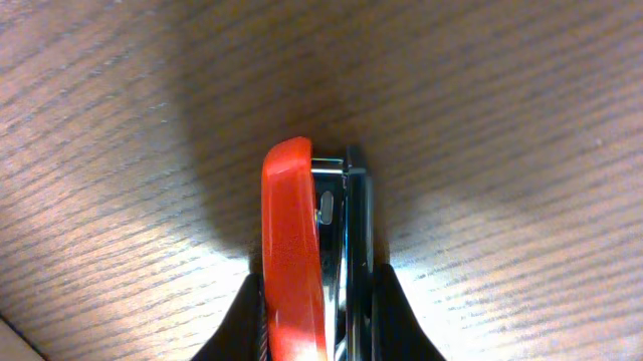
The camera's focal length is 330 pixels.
[request] In this picture, how far from the camera is pixel 284,40 in metres? A rough figure will do.
[reply] 0.07
[request] Say how far pixel 29,221 is from pixel 284,40. Give it in metres. A rough figure will do.
[reply] 0.09
[request] pixel 311,256 or pixel 29,221 nearer to camera
[reply] pixel 311,256
[request] I'd like the distance from the camera to pixel 493,241. Give it in metres. A rough figure will do.
[reply] 0.09
[request] Give me the direct distance from pixel 493,50 to pixel 493,241. Give it in metres. A rough figure will do.
[reply] 0.05
[request] Give the depth of pixel 404,184 relative to the camera. Give it in metres. A rough figure will do.
[reply] 0.09
